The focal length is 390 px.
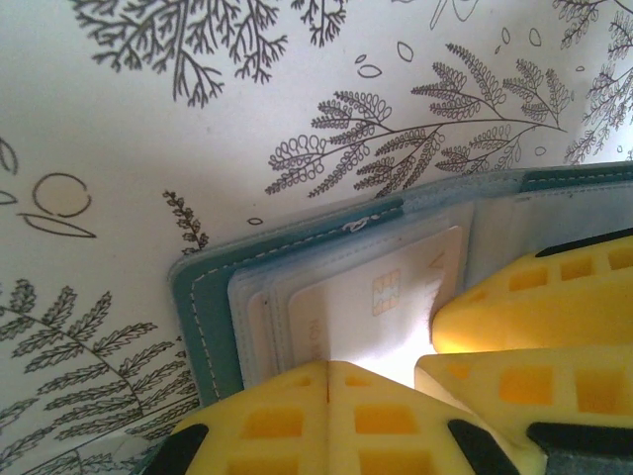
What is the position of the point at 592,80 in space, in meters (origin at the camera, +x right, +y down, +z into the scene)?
(0.092, -0.053, 0.128)

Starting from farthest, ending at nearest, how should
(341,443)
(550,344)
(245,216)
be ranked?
(550,344) → (245,216) → (341,443)

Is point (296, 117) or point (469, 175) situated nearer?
point (296, 117)

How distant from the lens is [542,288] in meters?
0.099

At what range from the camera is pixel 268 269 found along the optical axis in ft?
0.263

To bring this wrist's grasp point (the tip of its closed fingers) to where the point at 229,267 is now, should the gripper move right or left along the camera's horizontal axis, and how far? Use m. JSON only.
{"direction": "left", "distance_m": 0.020}

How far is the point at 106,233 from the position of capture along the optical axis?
65mm

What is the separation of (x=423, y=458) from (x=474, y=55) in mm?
90

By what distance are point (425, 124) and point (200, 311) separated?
0.224ft

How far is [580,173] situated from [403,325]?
72mm

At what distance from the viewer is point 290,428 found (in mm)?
68

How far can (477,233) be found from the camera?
11.1 cm

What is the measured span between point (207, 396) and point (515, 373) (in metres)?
0.067

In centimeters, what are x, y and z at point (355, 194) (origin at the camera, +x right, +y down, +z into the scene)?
(0.8, -1.0, 9.1)

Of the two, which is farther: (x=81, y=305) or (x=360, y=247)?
(x=360, y=247)

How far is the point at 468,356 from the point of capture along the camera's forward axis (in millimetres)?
90

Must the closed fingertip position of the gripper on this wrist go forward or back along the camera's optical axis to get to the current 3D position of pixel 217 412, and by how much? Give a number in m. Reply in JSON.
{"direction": "back", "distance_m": 0.026}

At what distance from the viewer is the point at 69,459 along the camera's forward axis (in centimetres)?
7.7

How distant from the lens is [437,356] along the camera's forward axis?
0.313ft

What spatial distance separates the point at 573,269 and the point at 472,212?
0.031 meters

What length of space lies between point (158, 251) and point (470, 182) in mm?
83

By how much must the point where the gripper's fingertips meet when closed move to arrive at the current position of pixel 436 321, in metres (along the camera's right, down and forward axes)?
(0.032, -0.010, 0.019)

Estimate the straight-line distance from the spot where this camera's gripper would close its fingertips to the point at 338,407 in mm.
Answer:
26

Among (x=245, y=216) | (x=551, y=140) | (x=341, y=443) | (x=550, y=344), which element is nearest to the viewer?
(x=341, y=443)

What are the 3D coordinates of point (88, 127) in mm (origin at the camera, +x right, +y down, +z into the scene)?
(-35, -17, 58)

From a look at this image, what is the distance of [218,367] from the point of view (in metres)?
0.083

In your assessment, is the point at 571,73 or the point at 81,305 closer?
the point at 81,305
